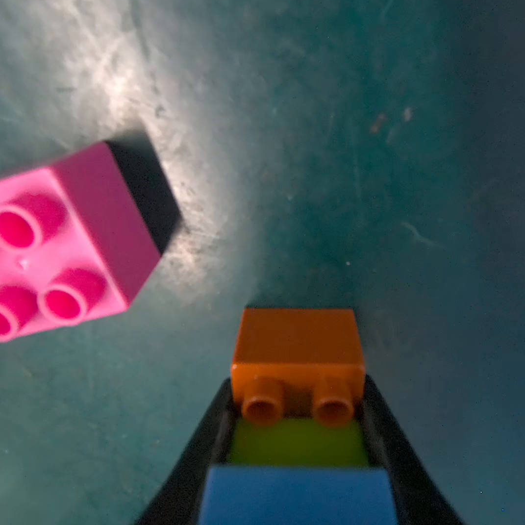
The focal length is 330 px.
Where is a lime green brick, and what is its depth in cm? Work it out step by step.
Location: (298, 441)
Edges: (231, 441), (363, 443)
Size in the image = √((363 − 231)² + (443 − 441)²) = 132 px
Actual size ≈ 2.9 cm
Distance from the camera = focal length × actual size / size in the image = 330 × 2.9 / 132 = 7.2 cm
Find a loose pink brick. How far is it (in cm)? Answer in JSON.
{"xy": [39, 243], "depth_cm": 6.0}
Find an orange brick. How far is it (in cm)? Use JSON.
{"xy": [296, 345], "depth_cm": 7.9}
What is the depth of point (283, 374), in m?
0.075
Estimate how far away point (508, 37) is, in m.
0.067
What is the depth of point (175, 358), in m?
0.101
